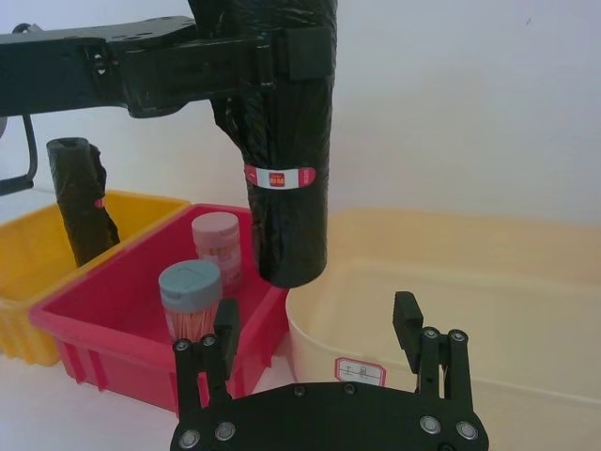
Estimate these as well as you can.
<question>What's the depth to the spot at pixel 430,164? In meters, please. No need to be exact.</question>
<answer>0.45</answer>
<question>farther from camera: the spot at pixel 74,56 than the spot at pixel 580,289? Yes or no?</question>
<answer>No.</answer>
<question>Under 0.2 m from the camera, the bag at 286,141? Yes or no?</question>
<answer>Yes.</answer>
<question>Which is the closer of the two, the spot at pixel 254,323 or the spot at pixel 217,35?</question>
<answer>spot at pixel 217,35</answer>
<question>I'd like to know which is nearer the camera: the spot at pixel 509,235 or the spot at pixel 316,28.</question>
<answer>spot at pixel 316,28</answer>
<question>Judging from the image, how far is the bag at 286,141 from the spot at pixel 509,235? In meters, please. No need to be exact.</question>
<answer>0.36</answer>
